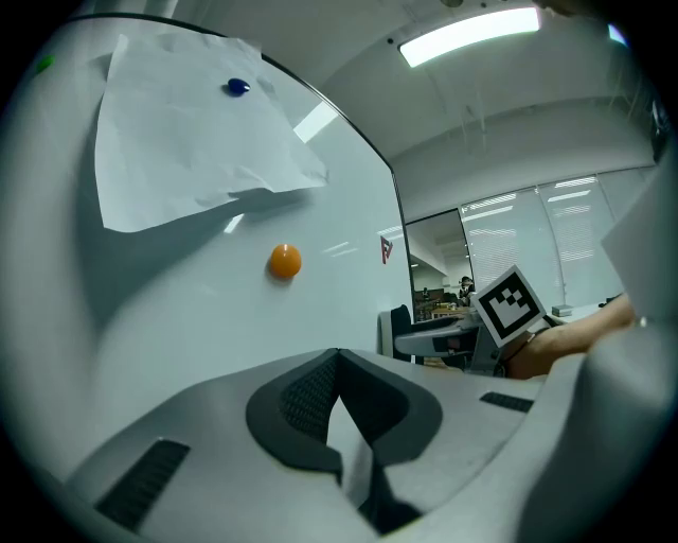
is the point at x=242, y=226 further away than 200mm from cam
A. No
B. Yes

A

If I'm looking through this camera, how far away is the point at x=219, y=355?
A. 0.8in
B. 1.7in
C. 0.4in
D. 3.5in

D

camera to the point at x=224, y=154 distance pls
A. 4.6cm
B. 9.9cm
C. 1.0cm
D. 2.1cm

B

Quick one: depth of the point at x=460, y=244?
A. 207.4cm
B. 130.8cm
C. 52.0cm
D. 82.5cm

A

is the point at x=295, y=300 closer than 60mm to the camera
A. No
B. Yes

A

